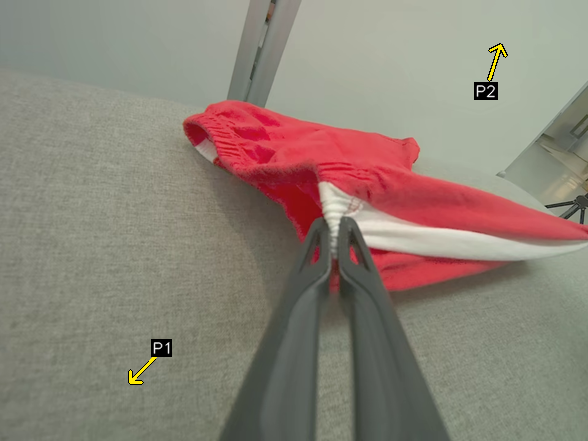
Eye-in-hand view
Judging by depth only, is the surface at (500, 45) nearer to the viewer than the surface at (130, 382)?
nope

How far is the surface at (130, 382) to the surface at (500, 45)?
about 89.3 cm

